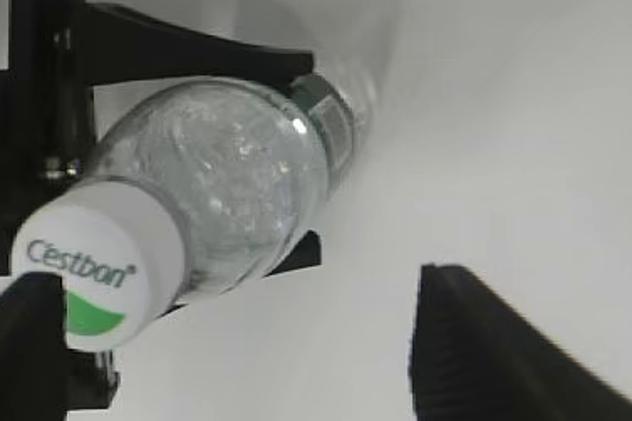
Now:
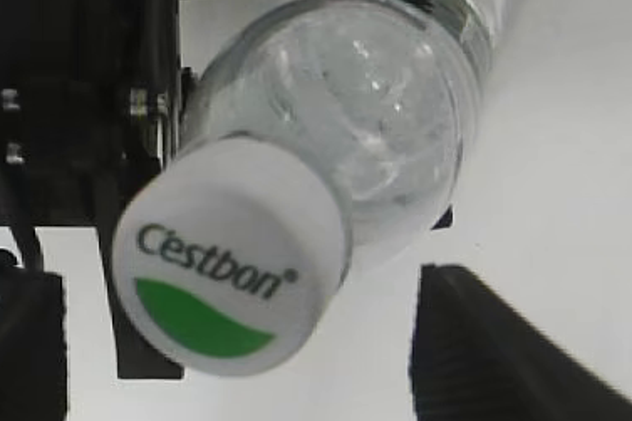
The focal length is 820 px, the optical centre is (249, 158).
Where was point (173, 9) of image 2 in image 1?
[87, 97]
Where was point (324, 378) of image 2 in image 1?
[240, 420]
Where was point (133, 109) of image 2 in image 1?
[49, 173]
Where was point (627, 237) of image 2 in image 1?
[480, 276]
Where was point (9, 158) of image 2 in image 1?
out of view
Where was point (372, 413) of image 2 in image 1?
out of view
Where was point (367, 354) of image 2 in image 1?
[277, 395]
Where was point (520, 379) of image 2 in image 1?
on the gripper
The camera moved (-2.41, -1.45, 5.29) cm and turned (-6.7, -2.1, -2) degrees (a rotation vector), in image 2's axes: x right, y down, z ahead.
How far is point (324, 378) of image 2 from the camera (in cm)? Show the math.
Match in image 1: (240, 420)
Lens distortion: small
Corrected for the turn = (240, 420) rotated by (6.7, 2.1, 2) degrees = (263, 318)
Parallax in x = 263 - 324 = -61 px
Pixels from centre = 263 - 249 = 14 px
Depth = (focal length × move right - pixels from centre × move ahead) / parallax = (820 × (-2.41) - 14 × 5.29) / (-61) = (-1976.2 - 74.06) / (-61) = -2050.26 / (-61) = 33.6 cm
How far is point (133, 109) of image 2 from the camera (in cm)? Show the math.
Match in image 1: (49, 173)
Lens distortion: small
Corrected for the turn = (49, 173) rotated by (6.7, 2.1, 2) degrees = (81, 71)
Parallax in x = 81 - 133 = -52 px
Pixels from centre = 81 - 249 = -168 px
Depth = (focal length × move right - pixels from centre × move ahead) / parallax = (820 × (-2.41) - (-168) × 5.29) / (-52) = (-1976.2 - (-888.72)) / (-52) = -1087.48 / (-52) = 20.9 cm
